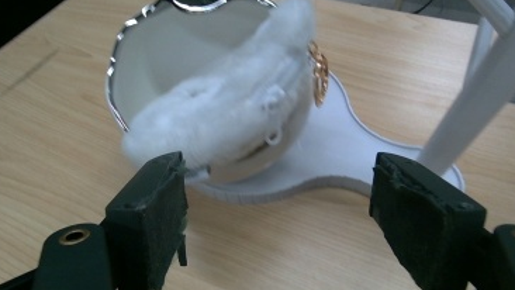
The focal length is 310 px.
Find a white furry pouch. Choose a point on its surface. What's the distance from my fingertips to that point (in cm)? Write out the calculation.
Where the fingertips would meet: pixel (278, 179), depth ≈ 11.2 cm
White furry pouch: pixel (215, 83), depth ≈ 14.6 cm
Ahead = object depth - fingertip depth = 14.6 - 11.2 = 3.4 cm
Right of the fingertips ≈ -2.7 cm
Down from the fingertips ≈ -4.3 cm
Total distance = √(ahead² + right² + down²) = √(3.4² + (-2.7)² + (-4.3)²) = 6.1 cm
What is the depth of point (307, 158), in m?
0.238
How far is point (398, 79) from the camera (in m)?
0.294
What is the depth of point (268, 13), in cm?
18.9
